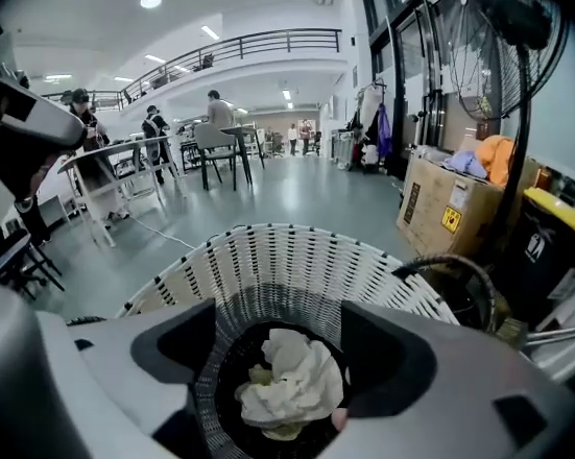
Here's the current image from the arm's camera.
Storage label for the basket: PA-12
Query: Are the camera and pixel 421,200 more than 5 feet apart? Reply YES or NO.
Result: NO
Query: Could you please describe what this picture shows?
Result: A gripper is held over a woven basket with crumpled white material inside, in a large bright indoor space with people, tables and a fan in the background.
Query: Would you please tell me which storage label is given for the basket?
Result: PA-12
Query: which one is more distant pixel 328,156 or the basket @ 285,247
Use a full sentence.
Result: Of pixel 328,156 and the basket @ 285,247, the more distant from the viewpoint is pixel 328,156.
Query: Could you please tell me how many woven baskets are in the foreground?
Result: One basket
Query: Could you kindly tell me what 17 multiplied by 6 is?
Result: 17 multiplied by 6 is 102.
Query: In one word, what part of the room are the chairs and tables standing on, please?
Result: Floor
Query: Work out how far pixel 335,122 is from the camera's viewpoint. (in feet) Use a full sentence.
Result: From the look of it, pixel 335,122 is 12.3 feet from the camera.
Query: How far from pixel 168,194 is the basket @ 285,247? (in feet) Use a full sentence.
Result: Measured in 3D, the distance from the basket @ 285,247 to pixel 168,194 is 8.0 feet.
